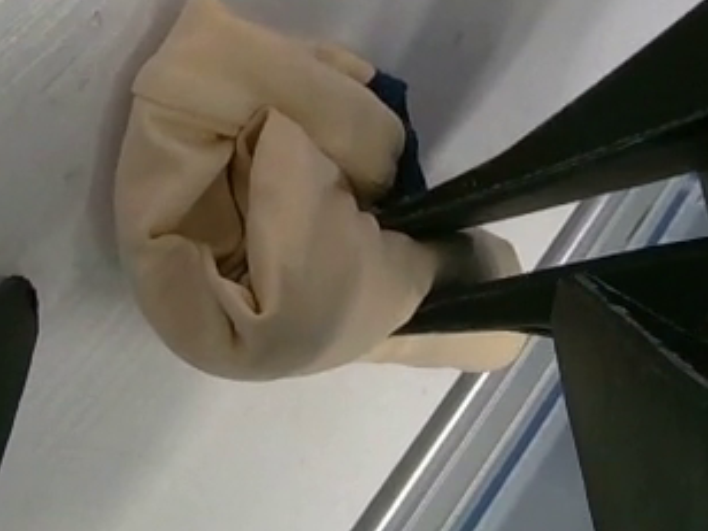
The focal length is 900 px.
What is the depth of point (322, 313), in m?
0.158
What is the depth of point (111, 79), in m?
0.150
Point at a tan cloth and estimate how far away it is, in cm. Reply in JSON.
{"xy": [258, 143], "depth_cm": 15.8}
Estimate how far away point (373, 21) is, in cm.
19.5
